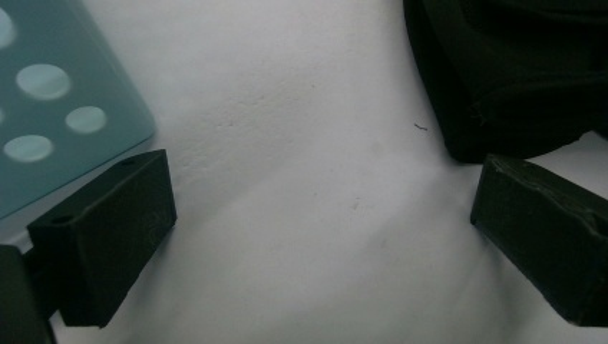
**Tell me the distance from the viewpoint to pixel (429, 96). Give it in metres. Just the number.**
0.114

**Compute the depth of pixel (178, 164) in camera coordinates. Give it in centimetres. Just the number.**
10.1

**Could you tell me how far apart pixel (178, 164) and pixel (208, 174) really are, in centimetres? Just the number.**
1.1

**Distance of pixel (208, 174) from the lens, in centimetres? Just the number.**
9.9

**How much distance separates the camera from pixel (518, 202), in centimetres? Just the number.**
6.9

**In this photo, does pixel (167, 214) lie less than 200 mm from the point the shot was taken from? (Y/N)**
Y

